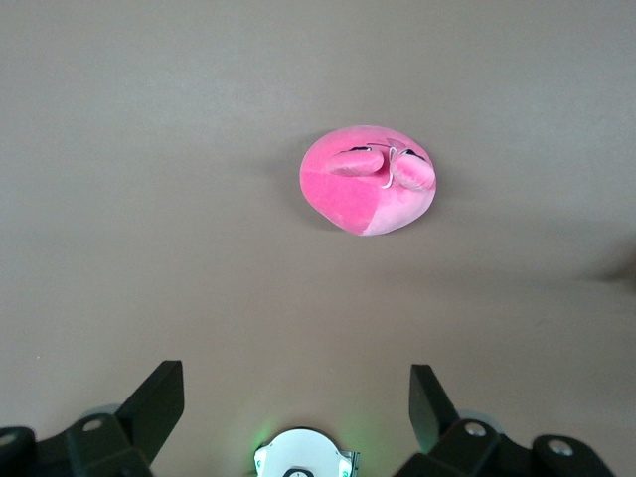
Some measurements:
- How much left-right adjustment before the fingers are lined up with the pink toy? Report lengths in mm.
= right by 65
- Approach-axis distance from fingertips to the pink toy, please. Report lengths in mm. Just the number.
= 296
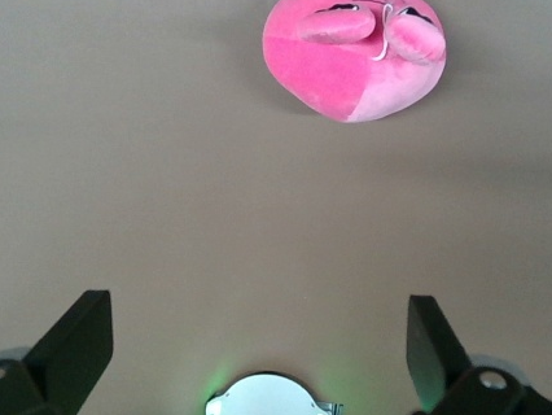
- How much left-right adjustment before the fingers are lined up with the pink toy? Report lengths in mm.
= right by 62
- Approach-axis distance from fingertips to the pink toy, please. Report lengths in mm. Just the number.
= 274
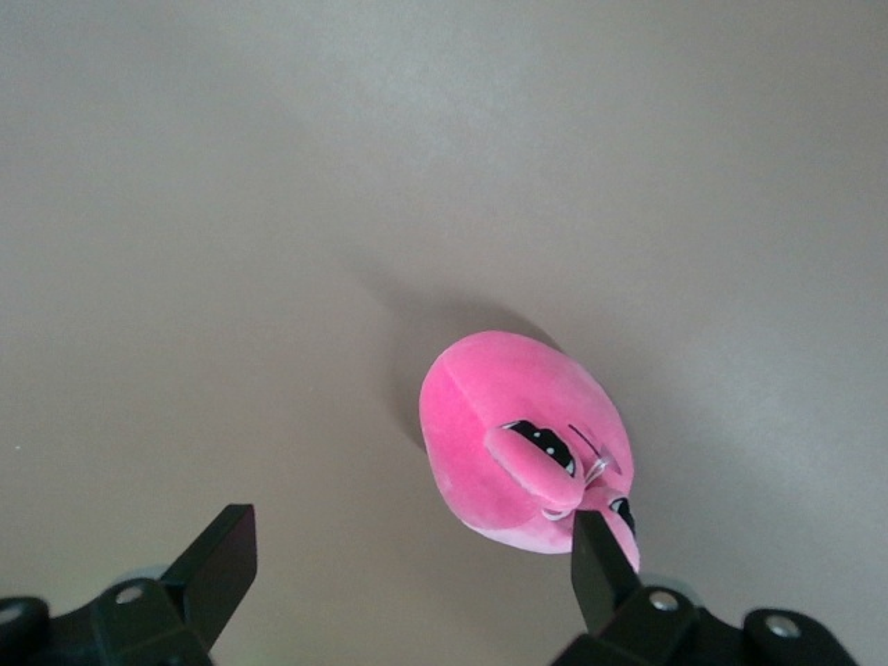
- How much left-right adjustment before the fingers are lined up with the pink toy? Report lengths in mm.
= right by 55
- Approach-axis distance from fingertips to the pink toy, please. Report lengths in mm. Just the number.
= 151
